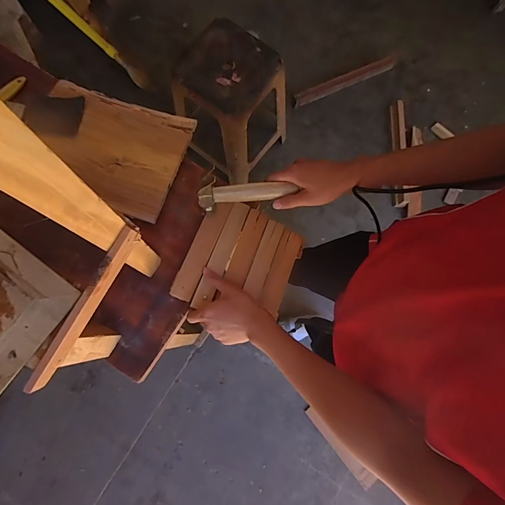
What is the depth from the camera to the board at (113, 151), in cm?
65.4
